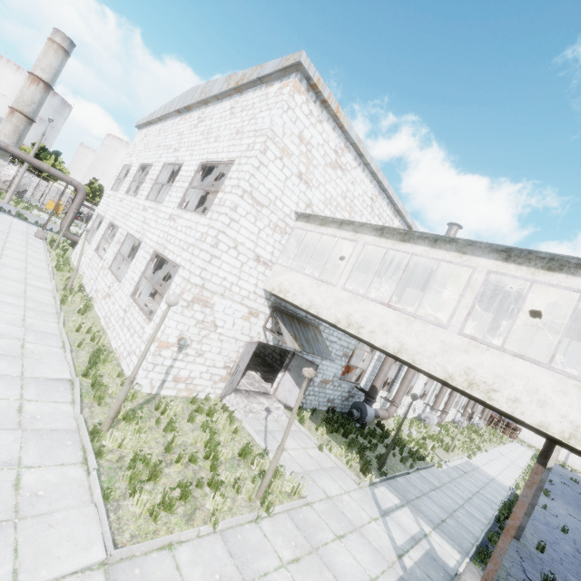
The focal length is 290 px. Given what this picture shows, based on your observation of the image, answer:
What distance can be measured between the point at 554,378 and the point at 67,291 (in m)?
17.4

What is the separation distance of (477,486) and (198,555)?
1776 cm

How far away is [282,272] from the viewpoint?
10.2 m

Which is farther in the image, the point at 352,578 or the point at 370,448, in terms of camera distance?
the point at 370,448

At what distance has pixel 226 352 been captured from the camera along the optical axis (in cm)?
1048

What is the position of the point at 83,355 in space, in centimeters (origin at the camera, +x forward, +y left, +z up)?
(926, 661, -207)

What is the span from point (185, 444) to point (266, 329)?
15.3ft

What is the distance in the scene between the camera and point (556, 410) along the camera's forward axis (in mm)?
4805

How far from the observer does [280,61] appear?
945cm

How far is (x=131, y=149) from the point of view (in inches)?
845

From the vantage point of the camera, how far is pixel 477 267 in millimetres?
6324

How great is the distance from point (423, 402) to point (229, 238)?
84.7 ft

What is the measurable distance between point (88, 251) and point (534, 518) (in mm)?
30282

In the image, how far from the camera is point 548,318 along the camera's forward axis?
7.99 metres

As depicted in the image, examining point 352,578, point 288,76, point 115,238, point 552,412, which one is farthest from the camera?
point 115,238

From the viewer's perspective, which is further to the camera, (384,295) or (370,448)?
(384,295)

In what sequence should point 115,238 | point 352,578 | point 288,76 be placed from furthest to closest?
point 115,238 → point 288,76 → point 352,578

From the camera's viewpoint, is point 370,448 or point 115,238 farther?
point 115,238

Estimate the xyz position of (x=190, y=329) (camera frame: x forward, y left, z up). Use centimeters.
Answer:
(927, 320, -126)

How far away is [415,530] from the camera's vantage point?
8883mm

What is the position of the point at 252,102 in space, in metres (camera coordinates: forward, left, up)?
(10.45, 1.35, 6.77)

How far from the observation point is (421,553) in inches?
313

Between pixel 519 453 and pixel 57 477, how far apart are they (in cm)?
5398
